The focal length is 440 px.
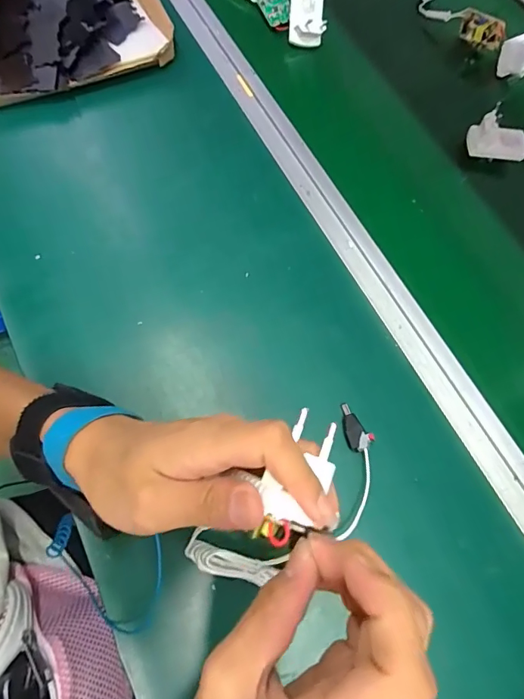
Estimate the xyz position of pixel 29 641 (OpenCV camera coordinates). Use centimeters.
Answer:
(-17.5, 21.9, 34.4)

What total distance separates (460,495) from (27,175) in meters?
0.501

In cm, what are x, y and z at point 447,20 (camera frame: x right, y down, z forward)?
(24.0, -42.6, 54.0)

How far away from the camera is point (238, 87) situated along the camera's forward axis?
0.495 metres

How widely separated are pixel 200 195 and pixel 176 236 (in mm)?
51

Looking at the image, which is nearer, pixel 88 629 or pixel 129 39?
pixel 88 629

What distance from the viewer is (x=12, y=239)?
0.402 m

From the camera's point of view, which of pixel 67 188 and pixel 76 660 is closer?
pixel 76 660

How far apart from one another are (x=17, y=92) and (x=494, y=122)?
49.7 cm

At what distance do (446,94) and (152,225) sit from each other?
1.575ft

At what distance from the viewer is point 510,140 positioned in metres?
0.463

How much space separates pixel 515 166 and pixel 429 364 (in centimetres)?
27.2

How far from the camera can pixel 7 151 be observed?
17.49 inches

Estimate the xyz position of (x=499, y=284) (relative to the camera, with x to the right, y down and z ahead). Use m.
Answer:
(0.303, -0.083, 0.549)

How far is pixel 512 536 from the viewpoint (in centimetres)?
34.2

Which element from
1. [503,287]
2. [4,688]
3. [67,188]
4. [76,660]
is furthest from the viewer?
[503,287]

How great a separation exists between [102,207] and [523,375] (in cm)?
55.5

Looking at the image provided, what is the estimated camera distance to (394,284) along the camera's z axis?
405 millimetres

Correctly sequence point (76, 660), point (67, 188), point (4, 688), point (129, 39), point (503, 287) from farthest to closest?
1. point (503, 287)
2. point (129, 39)
3. point (67, 188)
4. point (76, 660)
5. point (4, 688)

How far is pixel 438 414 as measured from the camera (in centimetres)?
37.7

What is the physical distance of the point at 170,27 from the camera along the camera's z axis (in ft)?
1.533

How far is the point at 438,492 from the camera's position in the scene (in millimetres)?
356

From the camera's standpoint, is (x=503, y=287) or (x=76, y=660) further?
(x=503, y=287)
